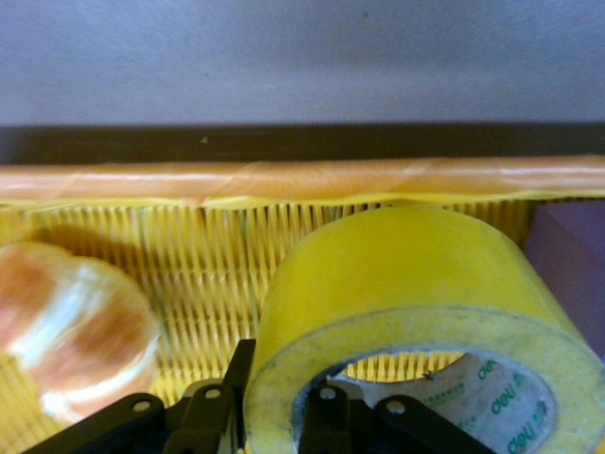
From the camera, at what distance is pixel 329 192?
0.368 ft

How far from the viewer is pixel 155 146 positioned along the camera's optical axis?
0.563ft

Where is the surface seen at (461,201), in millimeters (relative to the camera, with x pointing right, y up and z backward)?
(51, 8, -129)

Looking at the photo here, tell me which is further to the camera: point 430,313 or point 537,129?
point 537,129

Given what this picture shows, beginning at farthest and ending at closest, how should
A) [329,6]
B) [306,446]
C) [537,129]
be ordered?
[537,129]
[329,6]
[306,446]

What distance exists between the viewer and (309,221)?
18.1 cm

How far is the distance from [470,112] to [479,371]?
0.335ft

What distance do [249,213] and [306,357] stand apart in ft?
0.295

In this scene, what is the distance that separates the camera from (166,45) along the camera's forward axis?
15.3 centimetres

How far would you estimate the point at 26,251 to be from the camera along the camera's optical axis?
162mm

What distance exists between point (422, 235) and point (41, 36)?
6.18 inches

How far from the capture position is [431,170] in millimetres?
109

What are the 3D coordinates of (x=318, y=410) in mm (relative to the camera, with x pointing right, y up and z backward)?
(4, -50, -108)

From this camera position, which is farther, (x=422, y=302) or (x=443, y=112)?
(x=443, y=112)

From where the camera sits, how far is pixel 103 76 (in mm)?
158

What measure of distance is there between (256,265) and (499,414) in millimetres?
115

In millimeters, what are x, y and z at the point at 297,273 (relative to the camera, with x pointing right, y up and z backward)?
(-1, -14, -122)

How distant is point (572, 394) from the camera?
0.103 m

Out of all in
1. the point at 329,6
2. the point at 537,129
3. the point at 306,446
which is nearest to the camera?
the point at 306,446

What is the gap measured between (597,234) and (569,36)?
0.247 ft

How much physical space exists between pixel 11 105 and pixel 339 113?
0.440 ft

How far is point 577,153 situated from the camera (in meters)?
0.171

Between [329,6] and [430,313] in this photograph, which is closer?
[430,313]
